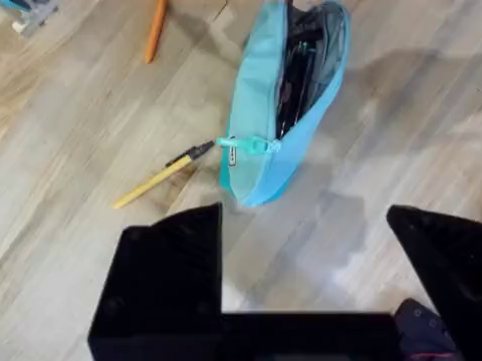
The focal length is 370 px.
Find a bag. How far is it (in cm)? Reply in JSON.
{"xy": [293, 61], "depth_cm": 40.6}
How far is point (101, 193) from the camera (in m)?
0.454
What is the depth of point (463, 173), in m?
0.427
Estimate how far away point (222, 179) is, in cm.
43.2
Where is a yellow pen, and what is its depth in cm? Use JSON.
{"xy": [196, 151], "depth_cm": 44.0}
